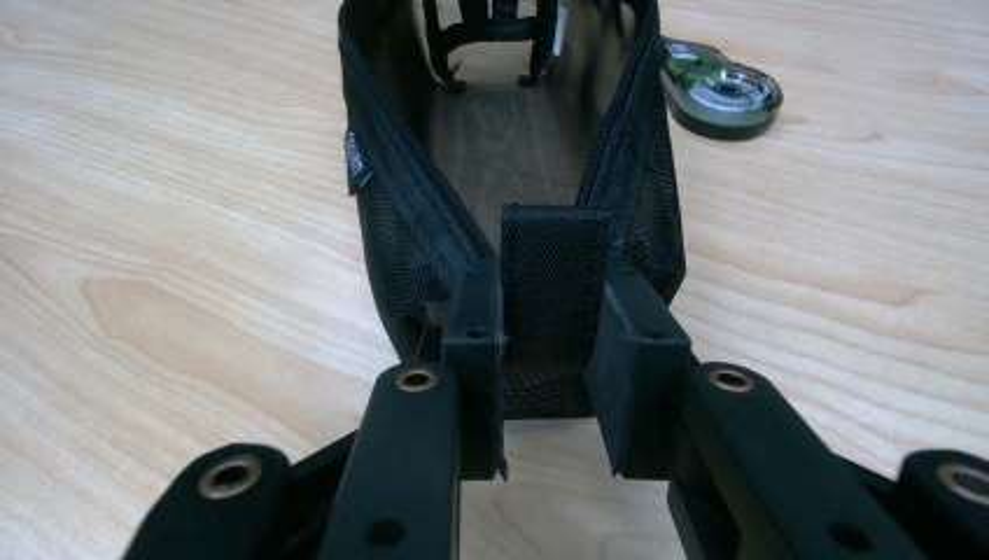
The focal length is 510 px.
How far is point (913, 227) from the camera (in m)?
0.199
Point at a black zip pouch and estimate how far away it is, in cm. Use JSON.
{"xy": [509, 155], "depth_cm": 22.9}
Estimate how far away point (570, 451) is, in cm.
14.5
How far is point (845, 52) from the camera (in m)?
0.290
